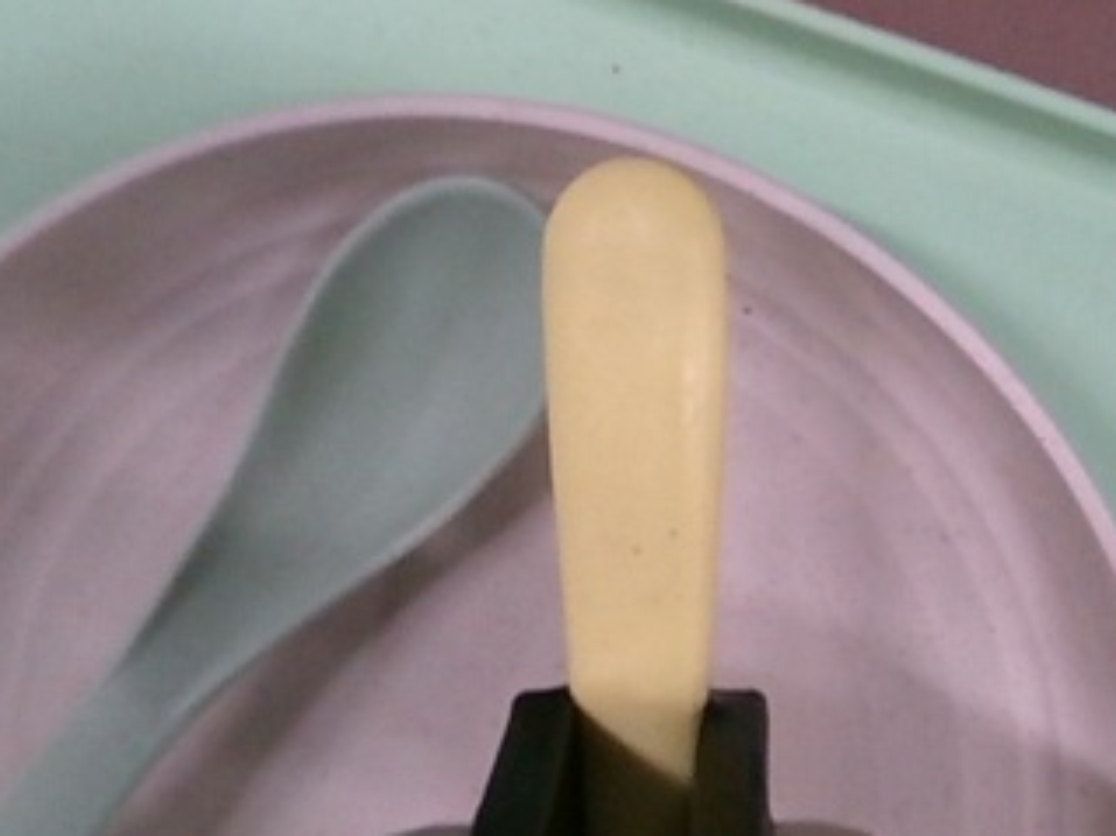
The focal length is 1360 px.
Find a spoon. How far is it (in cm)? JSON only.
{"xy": [631, 250], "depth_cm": 12.4}
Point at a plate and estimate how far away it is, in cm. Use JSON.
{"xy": [935, 599], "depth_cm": 19.4}
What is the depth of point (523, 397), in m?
0.186
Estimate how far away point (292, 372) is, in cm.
18.6
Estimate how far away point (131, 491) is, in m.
0.203
